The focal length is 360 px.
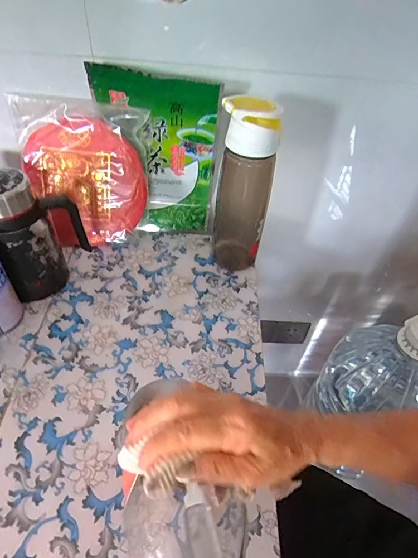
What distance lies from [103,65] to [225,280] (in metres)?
0.331

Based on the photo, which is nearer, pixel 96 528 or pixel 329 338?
pixel 96 528

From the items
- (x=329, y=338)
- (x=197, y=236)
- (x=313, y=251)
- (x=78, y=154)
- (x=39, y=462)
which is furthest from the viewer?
(x=329, y=338)

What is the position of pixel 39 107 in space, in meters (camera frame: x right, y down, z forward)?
(-0.230, -0.233, 0.490)

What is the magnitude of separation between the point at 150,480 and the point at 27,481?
194mm

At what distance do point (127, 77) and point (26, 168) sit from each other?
0.663 ft

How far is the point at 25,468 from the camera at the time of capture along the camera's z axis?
36.1 cm

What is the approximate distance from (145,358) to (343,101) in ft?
1.503

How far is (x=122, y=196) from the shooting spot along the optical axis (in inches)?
21.53

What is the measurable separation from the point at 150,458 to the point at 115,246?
1.314 ft

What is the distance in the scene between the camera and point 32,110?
0.496 meters

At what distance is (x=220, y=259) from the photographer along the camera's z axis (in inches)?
22.70

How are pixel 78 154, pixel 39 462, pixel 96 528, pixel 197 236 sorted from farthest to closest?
pixel 197 236 → pixel 78 154 → pixel 39 462 → pixel 96 528

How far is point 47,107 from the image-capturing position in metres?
0.488

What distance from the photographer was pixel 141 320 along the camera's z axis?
1.626ft

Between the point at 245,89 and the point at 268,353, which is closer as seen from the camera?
the point at 245,89

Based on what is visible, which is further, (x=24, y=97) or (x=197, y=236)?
(x=197, y=236)

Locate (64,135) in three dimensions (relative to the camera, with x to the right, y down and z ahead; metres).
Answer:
(-0.203, -0.202, 0.508)

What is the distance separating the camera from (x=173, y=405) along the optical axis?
267mm

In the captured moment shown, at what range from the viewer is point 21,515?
335 millimetres

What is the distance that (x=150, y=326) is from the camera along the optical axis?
0.488 m

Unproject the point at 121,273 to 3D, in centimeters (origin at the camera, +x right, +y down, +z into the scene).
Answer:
(-13.5, -0.9, 55.3)

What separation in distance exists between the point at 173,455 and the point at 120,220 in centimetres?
39.5
